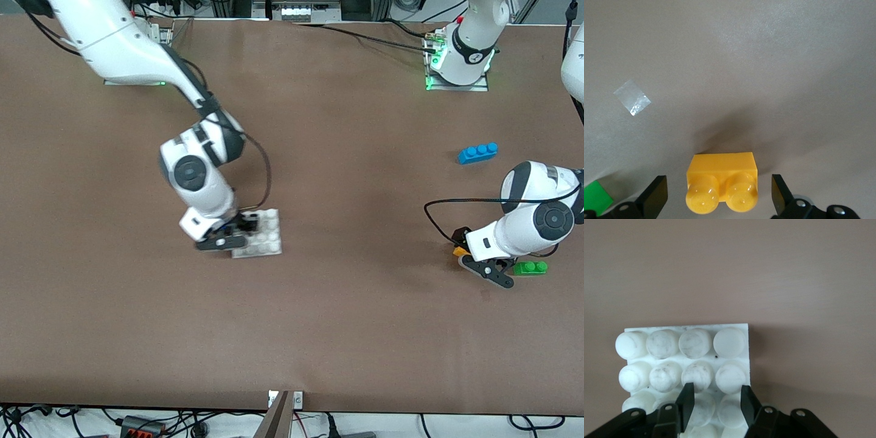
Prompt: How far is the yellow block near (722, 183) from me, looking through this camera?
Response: around 15.5cm

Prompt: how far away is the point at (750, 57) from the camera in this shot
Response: around 17.2cm

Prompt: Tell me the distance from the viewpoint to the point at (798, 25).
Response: around 16.8cm

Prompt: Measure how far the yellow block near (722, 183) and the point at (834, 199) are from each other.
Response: around 14.3cm

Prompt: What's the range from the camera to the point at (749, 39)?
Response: around 16.9cm

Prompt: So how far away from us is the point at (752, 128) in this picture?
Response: around 18.5cm

